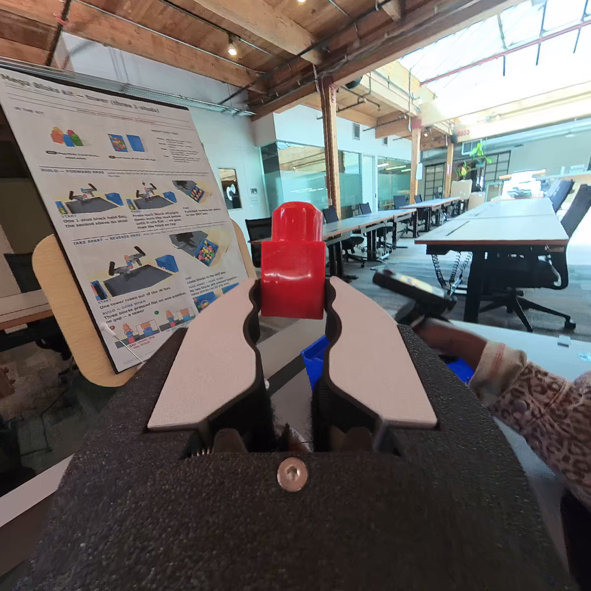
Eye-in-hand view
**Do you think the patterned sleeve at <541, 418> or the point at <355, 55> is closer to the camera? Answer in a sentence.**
Of the two, the patterned sleeve at <541, 418> and the point at <355, 55>, the one nearest the camera is the patterned sleeve at <541, 418>.

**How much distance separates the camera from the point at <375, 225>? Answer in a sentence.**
The camera is separated from the point at <375, 225> by 3.80 m.

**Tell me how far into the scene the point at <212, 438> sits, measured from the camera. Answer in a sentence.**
From the lens, the point at <212, 438> is about 0.06 m away.

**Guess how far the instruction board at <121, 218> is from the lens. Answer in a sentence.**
The camera sees the instruction board at <121, 218> at a depth of 0.40 m.

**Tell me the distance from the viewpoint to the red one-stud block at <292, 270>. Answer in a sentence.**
Seen from the camera, the red one-stud block at <292, 270> lies at a depth of 0.12 m.

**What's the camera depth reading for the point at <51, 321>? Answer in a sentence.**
The camera is separated from the point at <51, 321> by 1.28 m.

